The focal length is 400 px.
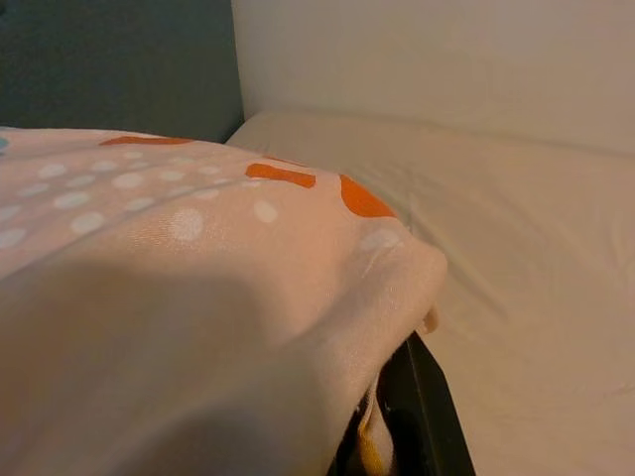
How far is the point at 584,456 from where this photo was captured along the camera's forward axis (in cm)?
38.3

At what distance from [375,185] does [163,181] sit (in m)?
0.619

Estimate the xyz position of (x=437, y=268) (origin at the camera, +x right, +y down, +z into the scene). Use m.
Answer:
(0.024, 0.007, 0.080)

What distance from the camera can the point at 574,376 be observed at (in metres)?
0.441

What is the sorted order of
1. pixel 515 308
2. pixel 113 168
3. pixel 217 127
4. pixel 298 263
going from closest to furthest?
1. pixel 298 263
2. pixel 113 168
3. pixel 515 308
4. pixel 217 127

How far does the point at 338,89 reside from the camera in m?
0.864

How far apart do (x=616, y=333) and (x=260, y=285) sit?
55.9 cm

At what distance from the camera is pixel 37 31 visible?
33.7 cm

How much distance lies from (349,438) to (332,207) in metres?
0.051

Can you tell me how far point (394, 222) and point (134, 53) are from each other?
47.7cm

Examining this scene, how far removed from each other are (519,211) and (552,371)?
28.9cm

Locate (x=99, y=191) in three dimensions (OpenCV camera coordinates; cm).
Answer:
(-6.1, -1.1, 11.1)

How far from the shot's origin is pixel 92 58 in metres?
0.403

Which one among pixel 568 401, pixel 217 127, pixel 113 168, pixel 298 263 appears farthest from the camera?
pixel 217 127

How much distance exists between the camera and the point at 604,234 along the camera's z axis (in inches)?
24.33

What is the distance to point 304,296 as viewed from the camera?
7.4 centimetres

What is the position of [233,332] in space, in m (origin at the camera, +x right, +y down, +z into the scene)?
(-0.015, 0.018, 0.070)

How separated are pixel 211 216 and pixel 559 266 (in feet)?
1.972

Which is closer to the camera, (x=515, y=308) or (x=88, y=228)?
(x=88, y=228)

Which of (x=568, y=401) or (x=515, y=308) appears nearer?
(x=568, y=401)

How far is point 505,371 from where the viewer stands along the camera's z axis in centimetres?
44.7

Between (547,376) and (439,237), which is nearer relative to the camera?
(547,376)

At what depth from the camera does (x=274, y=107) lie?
91.7cm
